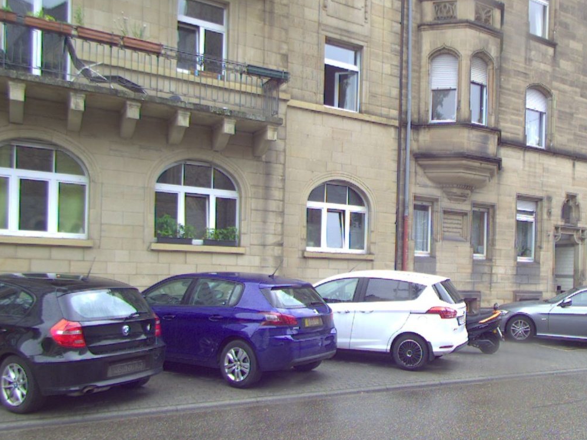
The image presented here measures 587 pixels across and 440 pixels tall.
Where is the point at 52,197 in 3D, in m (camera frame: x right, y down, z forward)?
(-4.91, -0.41, 12.72)

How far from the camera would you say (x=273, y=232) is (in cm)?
1446

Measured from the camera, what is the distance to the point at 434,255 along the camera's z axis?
17155 millimetres

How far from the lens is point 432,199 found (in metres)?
17.3

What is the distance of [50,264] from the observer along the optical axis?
1236 cm

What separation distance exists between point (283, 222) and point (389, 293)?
586 centimetres

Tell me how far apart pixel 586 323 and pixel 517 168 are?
24.7ft

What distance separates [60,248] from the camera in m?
12.5

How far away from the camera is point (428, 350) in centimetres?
916

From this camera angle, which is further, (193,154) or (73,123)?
(193,154)

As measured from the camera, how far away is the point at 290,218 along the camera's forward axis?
15121 millimetres

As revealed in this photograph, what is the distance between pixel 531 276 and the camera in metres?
18.8

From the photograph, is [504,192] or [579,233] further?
[579,233]

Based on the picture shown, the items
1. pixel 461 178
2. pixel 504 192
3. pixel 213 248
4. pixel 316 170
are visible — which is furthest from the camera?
pixel 504 192

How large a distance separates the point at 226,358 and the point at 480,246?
12.5 meters

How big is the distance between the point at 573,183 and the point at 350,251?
9671 mm

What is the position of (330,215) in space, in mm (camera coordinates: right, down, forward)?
(1289, -129, 19500)

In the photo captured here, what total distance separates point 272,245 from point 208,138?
2.83 meters

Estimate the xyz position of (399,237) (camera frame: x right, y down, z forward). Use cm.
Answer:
(307, 47, 1651)

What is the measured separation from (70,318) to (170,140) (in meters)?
7.56

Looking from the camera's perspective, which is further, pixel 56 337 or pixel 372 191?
pixel 372 191

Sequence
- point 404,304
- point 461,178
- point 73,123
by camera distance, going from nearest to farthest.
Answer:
point 404,304 → point 73,123 → point 461,178

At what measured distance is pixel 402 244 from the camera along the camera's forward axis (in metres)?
16.5
